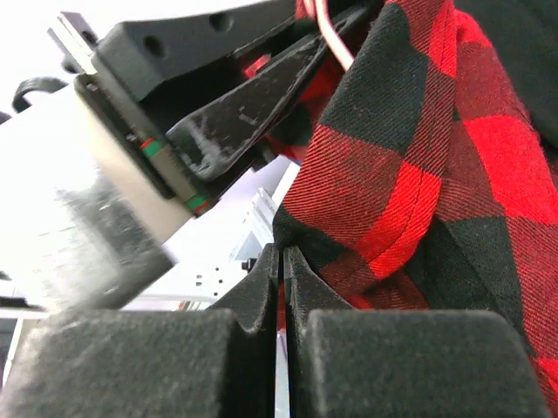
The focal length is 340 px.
What's the camera-distance offset of pixel (222, 221) beyond pixel (125, 91), in millimetres?
=> 688 mm
What's the camera-distance offset of pixel (266, 174) beyond pixel (247, 130), in millimetres?
=> 658 mm
What's the camera-distance offset of pixel (482, 22) beyond pixel (285, 112), in millimetres?
=> 224 mm
